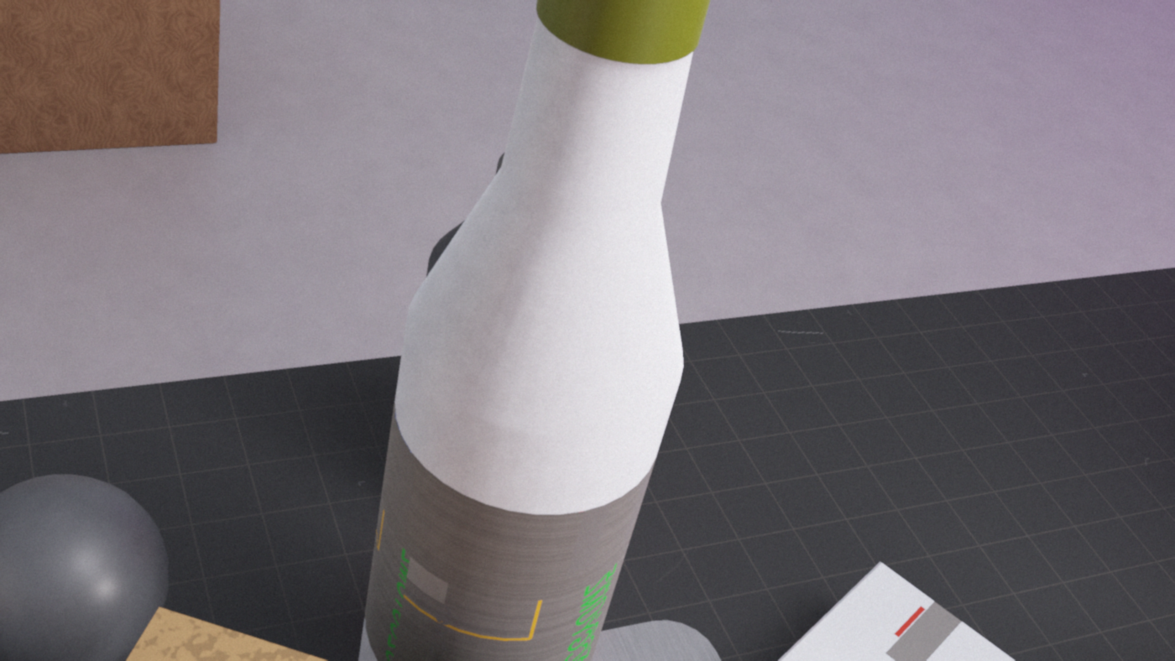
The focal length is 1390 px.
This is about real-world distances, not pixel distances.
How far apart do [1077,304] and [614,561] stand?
0.349 meters

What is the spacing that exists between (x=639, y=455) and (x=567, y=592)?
41 millimetres

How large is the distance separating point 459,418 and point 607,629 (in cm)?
15.8

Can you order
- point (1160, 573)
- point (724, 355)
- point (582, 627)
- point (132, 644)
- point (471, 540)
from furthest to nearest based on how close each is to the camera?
point (724, 355), point (1160, 573), point (132, 644), point (582, 627), point (471, 540)

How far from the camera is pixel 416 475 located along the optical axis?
0.977ft

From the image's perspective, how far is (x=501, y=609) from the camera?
0.310 metres

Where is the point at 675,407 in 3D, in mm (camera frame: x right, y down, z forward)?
(31, 27, 497)

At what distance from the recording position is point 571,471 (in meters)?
0.283

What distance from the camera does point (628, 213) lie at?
26.1 cm

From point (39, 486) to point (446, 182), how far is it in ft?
5.138

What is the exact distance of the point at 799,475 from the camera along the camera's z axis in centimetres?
48.3

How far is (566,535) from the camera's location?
0.297m

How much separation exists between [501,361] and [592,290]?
23 mm

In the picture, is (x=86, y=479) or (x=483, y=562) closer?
(x=483, y=562)

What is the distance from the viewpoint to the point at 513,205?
0.264 m

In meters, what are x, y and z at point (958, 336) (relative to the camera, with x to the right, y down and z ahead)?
(0.149, 0.003, 0.562)

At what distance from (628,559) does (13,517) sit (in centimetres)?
18.4

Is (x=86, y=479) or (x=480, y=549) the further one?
(x=86, y=479)

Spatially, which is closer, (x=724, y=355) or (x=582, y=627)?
(x=582, y=627)

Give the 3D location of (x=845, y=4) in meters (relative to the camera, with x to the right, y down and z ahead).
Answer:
(0.476, -0.601, 2.568)

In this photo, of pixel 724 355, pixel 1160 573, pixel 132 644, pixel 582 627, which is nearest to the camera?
pixel 582 627

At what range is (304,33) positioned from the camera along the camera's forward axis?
2124 millimetres

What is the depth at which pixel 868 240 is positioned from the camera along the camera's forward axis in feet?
6.519
